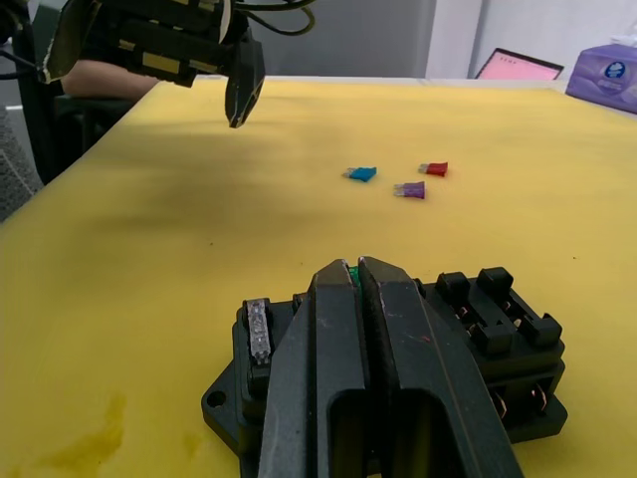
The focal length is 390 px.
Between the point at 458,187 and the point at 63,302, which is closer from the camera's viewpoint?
the point at 63,302

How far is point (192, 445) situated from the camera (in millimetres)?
106

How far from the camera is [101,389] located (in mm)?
117

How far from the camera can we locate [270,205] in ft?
0.720

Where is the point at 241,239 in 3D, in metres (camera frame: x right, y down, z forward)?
(-0.037, 0.003, 0.189)

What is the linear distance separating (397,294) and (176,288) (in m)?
0.110

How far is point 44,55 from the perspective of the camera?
0.149 meters

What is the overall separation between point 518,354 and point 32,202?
0.247 m

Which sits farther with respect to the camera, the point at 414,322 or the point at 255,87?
the point at 255,87

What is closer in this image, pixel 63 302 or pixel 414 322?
pixel 414 322

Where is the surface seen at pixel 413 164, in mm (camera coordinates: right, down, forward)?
(66, -48, 274)

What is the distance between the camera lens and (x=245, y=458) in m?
0.098

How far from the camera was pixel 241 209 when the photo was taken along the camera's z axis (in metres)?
0.215

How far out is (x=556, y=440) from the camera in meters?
0.110

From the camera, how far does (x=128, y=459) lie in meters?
0.101

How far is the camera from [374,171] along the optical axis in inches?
10.16

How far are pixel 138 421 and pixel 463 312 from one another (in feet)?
0.329

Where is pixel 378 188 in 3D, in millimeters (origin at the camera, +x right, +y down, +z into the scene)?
(37, -27, 243)

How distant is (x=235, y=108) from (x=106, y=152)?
0.164m

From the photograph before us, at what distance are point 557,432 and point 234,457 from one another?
0.092 m

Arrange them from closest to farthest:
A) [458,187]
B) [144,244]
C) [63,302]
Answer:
1. [63,302]
2. [144,244]
3. [458,187]

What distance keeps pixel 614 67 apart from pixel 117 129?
592mm

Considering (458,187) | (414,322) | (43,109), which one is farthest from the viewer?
(43,109)
